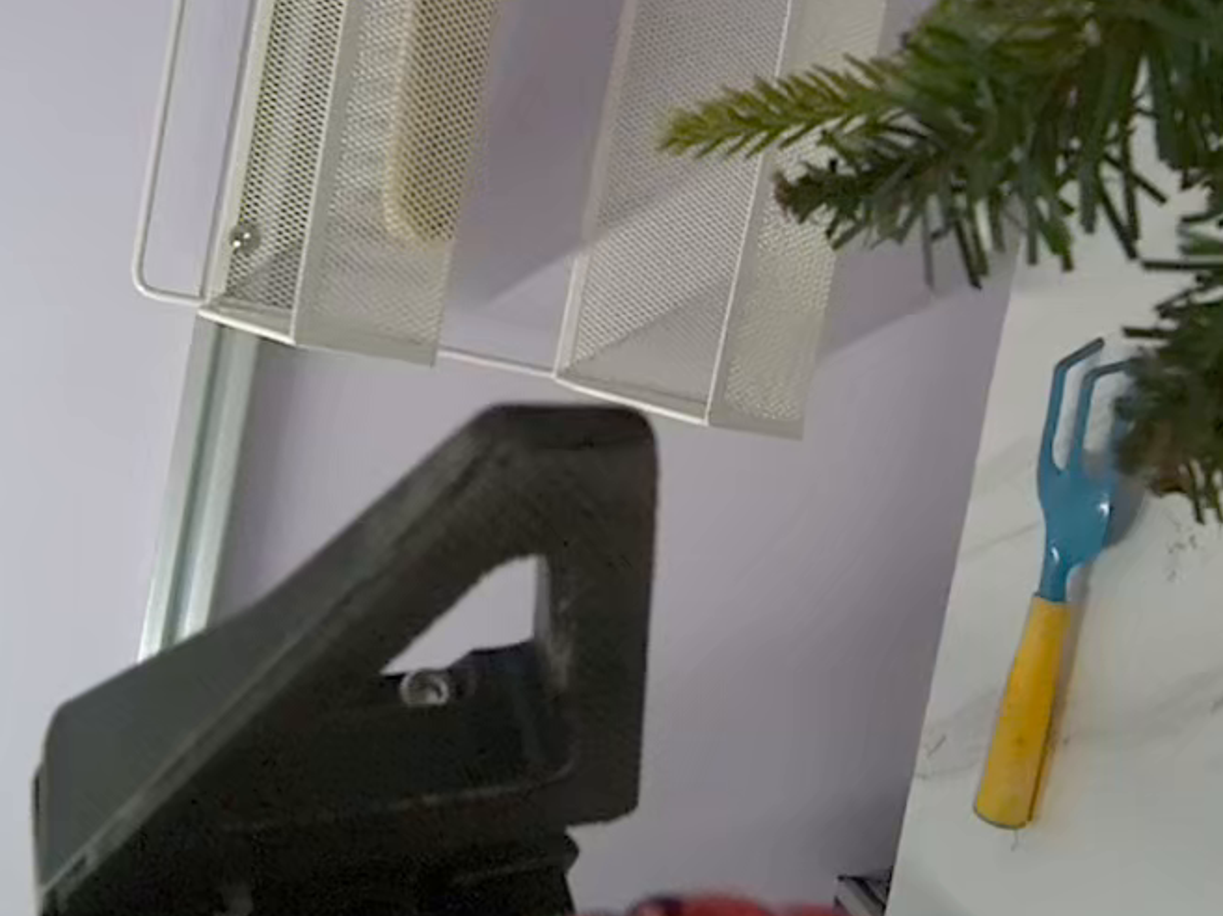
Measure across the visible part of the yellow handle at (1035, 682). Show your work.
Physical size ≈ 9.9 cm
Opposite edges: (1000, 826), (1055, 602)
Apparent size = √((1055 − 1000)² + (826 − 602)²) = 231 px
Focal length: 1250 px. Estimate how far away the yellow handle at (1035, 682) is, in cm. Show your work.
Distance from the camera = focal length × physical size / apparent size = 1250 × 9.9 / 231 = 53.6 cm
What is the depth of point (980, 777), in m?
0.623
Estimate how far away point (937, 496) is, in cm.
71.8
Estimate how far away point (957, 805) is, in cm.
63.9
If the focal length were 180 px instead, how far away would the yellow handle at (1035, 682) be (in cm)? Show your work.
Distance from the camera = focal length × physical size / apparent size = 180 × 9.9 / 231 = 7.7 cm
